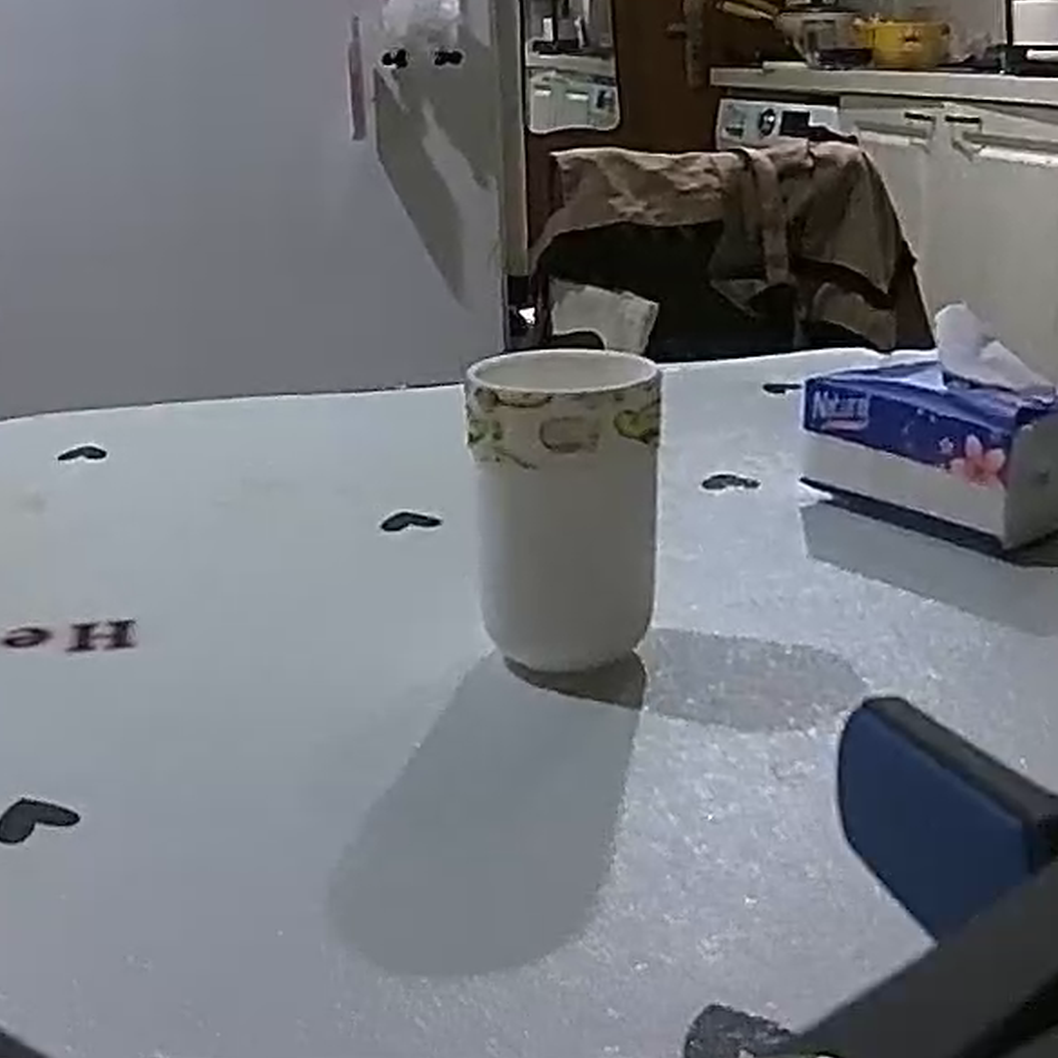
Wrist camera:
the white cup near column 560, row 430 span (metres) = 0.113
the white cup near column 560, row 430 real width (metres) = 0.059
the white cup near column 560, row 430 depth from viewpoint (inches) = 16.9
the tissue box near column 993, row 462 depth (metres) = 0.520
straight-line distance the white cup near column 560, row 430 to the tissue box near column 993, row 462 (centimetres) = 21.3
